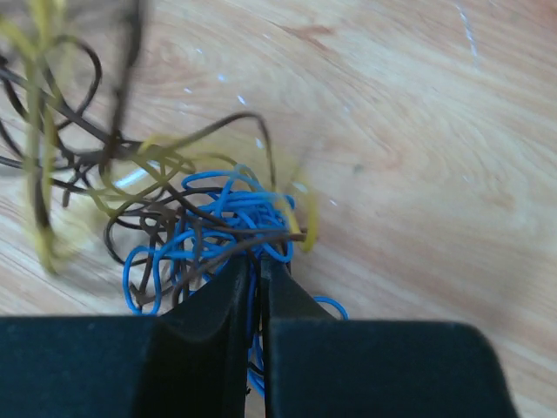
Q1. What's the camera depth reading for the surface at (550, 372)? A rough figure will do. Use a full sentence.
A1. The distance from the camera to the surface at (550, 372) comes out to 0.15 meters.

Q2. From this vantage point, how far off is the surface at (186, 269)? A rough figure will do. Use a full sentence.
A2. From the viewpoint of this photo, the surface at (186, 269) is 0.15 meters away.

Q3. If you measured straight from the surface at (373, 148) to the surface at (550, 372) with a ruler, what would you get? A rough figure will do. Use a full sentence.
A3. Measured in 3D, the distance from the surface at (373, 148) to the surface at (550, 372) is 0.11 meters.

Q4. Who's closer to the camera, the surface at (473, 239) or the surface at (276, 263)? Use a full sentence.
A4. From the camera's viewpoint, the closer of the surface at (473, 239) and the surface at (276, 263) is the surface at (276, 263).

